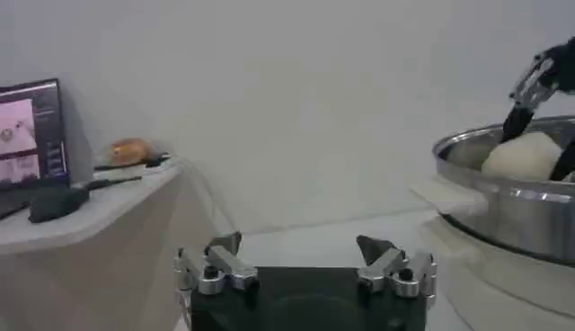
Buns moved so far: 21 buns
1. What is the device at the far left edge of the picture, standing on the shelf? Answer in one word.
Screen
2. I'd like the distance from the camera to the steamer wall at pixel (512,211). In cm, please. Tell me briefly.
I'd estimate 27.4 centimeters.
3. What's nearer the camera in this picture, point (410,243) or the held baozi at pixel (526,156)? Tell me briefly.
The closer one is the held baozi at pixel (526,156).
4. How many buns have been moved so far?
21 buns
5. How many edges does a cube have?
A cube has twelve edges.
6. the depth at point (394,99)? In cm, please. Tell me briefly.
I'd say 65.8 centimeters.
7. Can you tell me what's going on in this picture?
An open gripper faces a pale wall, with a screen and other items on a white shelf to the left and another gripper reaching into a round metal pot with a white, rounded item in it on the right.
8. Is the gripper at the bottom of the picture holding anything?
No, its two fingers are open with nothing between them.
9. Camera-to-point (66,256) range? In cm, please. Tell me briefly.
Approximately 82.5 centimeters.
